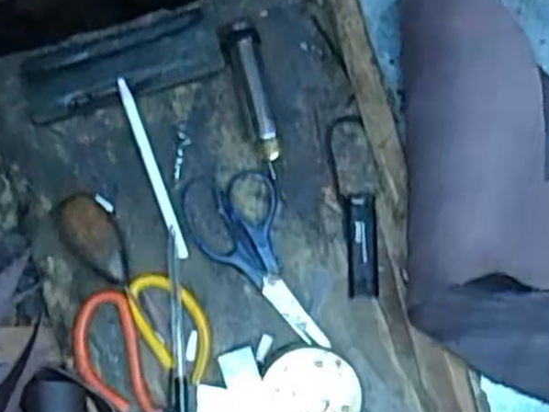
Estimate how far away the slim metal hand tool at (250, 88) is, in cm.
54.8
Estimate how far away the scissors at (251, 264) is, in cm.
54.6
